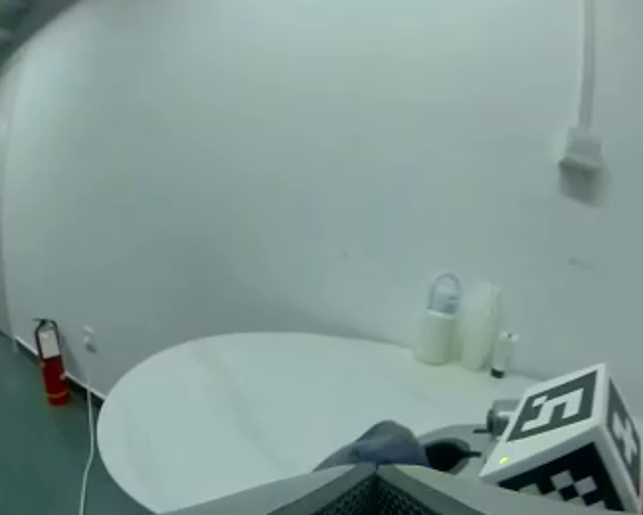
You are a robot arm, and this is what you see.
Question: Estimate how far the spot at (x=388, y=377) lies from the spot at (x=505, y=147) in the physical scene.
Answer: Around 60.5 cm

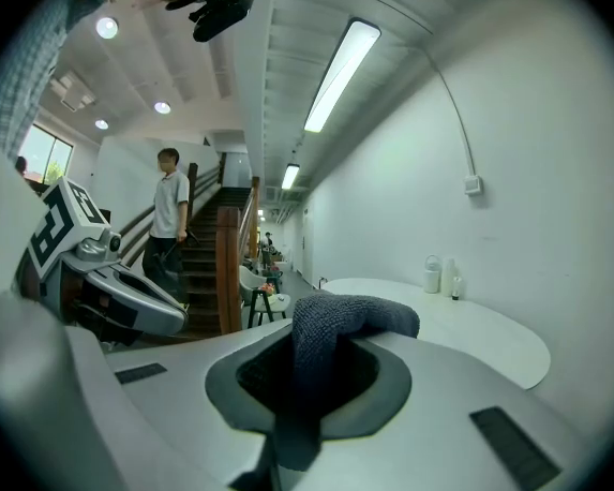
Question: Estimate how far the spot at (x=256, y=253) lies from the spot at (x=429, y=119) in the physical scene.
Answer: Around 331.1 cm

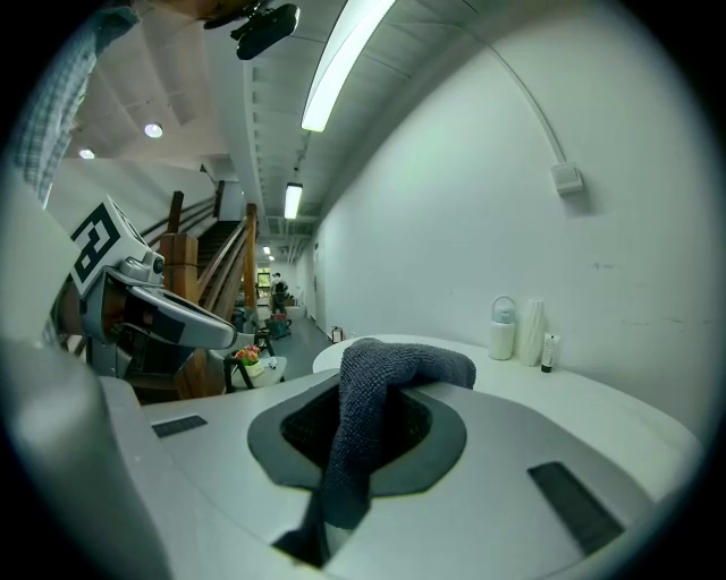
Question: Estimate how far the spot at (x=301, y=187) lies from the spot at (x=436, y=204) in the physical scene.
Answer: Around 193.1 cm

